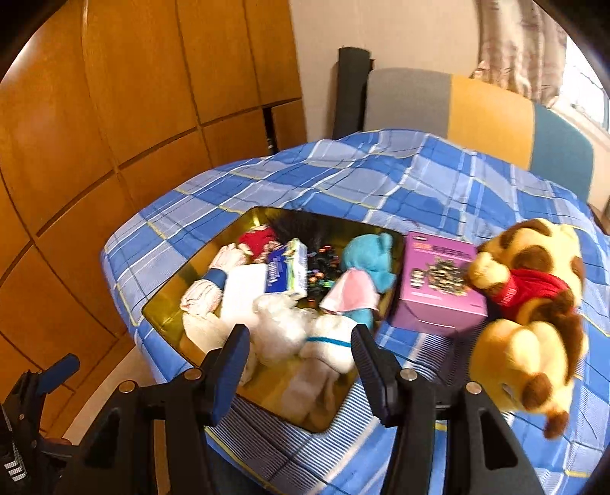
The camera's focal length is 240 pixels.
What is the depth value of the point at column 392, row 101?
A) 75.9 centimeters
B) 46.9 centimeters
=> A
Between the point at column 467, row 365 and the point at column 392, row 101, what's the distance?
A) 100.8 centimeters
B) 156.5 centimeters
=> A
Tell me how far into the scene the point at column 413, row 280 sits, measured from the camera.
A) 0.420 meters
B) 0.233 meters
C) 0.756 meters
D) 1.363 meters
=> B
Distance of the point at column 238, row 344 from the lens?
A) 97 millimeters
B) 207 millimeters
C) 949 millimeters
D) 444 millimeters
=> A
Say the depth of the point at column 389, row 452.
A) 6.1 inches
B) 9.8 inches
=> A
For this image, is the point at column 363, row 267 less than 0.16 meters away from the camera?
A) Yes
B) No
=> B
